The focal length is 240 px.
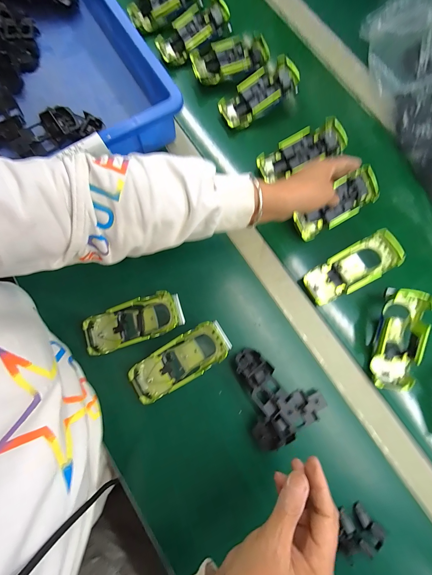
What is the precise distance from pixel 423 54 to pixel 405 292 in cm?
37.9

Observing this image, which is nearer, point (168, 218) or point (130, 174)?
point (130, 174)

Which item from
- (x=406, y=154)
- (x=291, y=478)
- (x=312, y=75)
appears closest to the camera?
(x=291, y=478)

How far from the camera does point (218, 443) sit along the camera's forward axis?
1.071 ft

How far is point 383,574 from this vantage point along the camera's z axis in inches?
13.42

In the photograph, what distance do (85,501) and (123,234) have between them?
0.841 feet

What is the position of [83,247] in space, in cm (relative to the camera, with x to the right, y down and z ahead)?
(-13.0, -3.9, 23.8)

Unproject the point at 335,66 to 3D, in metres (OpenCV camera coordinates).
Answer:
(0.230, -0.426, 0.468)

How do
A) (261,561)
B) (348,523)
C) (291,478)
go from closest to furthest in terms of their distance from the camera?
(261,561) → (291,478) → (348,523)

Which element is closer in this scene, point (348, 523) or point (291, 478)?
point (291, 478)

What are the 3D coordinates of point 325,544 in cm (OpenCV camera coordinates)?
(9.2, 21.7, 20.5)

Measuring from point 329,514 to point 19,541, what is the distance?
241 mm

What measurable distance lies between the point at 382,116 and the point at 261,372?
0.488m

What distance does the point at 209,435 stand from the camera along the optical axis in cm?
33.2

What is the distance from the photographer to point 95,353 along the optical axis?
1.065ft

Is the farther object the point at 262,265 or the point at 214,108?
the point at 214,108

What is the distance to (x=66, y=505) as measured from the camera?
0.665 ft

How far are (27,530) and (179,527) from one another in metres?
0.230

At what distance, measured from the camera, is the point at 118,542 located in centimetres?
59.9

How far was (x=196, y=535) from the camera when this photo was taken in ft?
1.041

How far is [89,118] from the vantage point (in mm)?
378

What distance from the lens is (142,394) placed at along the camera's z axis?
322 millimetres

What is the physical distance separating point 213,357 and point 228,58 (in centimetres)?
50.0
